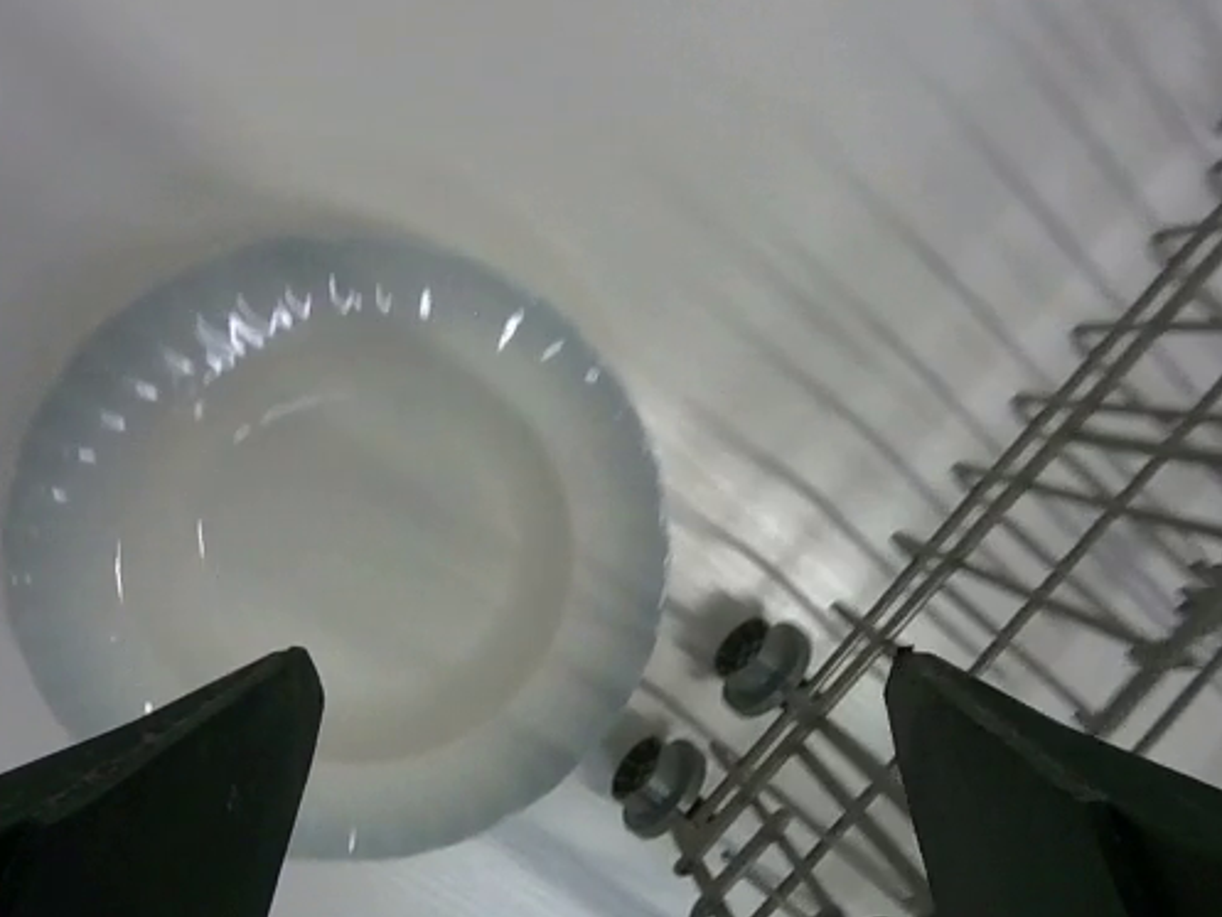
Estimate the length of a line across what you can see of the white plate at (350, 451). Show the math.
Real size: about 19.5 cm
Opposite edges: (58, 385), (633, 686)
Size in pixels = sqrt((633 - 58)^2 + (686 - 385)^2) = 649 px
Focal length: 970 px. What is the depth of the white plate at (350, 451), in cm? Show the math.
Distance from the camera = focal length * real size / size in pixels = 970 * 19.5 / 649 = 29.1 cm
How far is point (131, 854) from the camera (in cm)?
9.3
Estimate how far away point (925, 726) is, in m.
0.128
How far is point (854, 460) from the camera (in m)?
0.334
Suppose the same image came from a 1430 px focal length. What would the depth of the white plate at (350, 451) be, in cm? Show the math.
Distance from the camera = focal length * real size / size in pixels = 1430 * 19.5 / 649 = 43.0 cm
